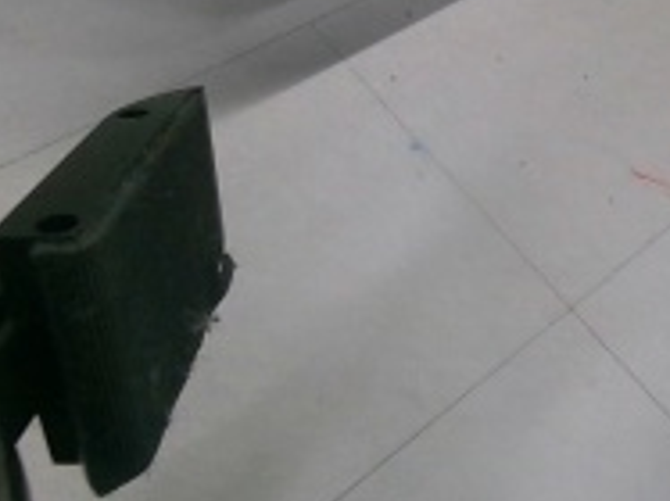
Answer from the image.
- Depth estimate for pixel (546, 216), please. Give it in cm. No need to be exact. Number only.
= 17
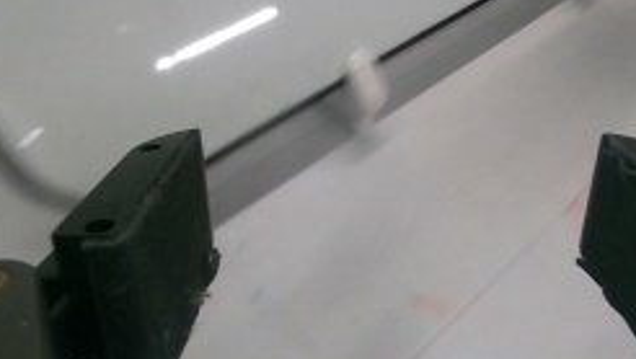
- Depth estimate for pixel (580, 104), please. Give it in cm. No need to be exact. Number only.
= 25
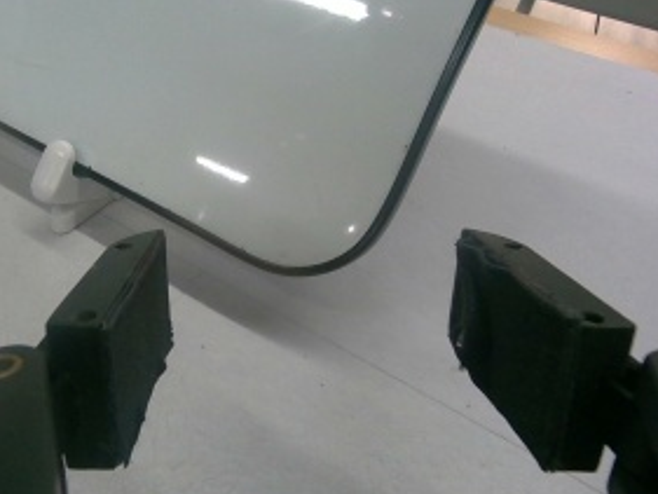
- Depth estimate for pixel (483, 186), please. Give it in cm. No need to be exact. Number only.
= 25
